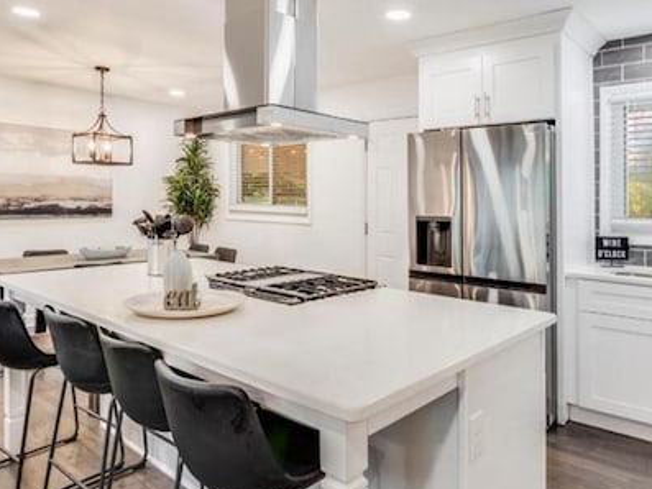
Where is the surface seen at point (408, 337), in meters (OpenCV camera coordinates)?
(0.27, 0.30, 1.72)

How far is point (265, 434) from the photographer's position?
1.45 meters

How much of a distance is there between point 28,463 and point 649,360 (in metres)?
3.39

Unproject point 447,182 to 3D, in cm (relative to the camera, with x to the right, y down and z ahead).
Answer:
(81, -42, 349)

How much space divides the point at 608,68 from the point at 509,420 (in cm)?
288

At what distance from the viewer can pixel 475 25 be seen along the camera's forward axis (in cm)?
337

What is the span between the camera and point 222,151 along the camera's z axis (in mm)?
6721

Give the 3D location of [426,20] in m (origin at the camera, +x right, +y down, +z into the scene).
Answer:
(0.65, -1.45, 3.30)

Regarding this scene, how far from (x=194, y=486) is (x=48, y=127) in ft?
14.6

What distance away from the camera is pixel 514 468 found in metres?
1.85

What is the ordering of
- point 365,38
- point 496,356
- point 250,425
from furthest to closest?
point 365,38, point 496,356, point 250,425

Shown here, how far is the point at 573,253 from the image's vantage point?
3.41 m

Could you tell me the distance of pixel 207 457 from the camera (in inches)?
55.1

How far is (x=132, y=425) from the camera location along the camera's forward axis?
9.69ft

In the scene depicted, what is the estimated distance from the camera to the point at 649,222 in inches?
138

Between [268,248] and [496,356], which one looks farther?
[268,248]

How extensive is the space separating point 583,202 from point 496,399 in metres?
2.31

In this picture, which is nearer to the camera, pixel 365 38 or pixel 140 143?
pixel 365 38

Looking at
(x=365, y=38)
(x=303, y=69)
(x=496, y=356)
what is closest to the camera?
(x=496, y=356)

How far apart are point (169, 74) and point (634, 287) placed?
14.0 ft

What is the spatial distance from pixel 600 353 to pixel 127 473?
2700 millimetres

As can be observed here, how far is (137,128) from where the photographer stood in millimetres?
6324
